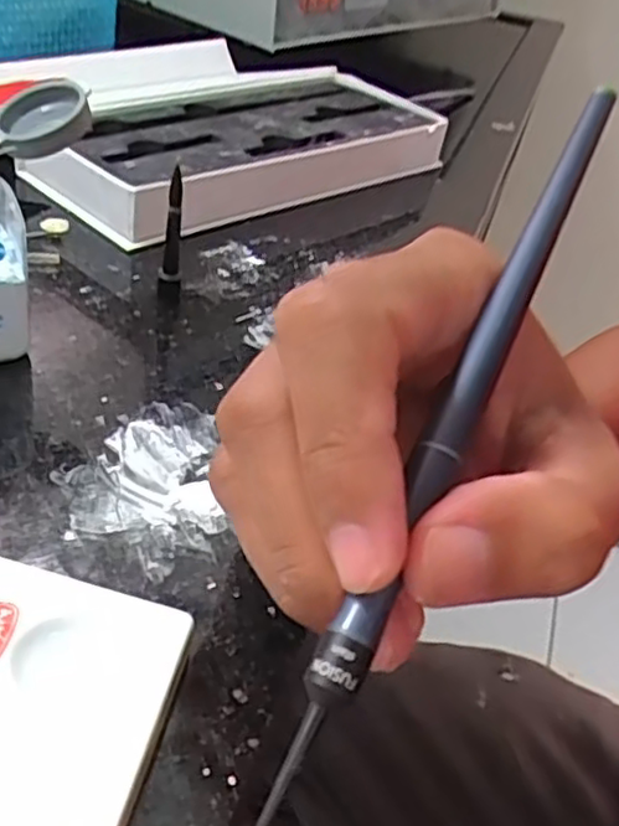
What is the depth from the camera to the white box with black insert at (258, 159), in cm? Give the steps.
Edge pixels: (35, 189), (396, 94)
Real size parallel to the image plane ≈ 18.7 cm
Apparent size = √((396 - 35)² + (189 - 94)²) = 373 px
Focal length ≈ 790 px
Depth = focal length · real size / apparent size = 790 · 18.7 / 373 = 39.6 cm
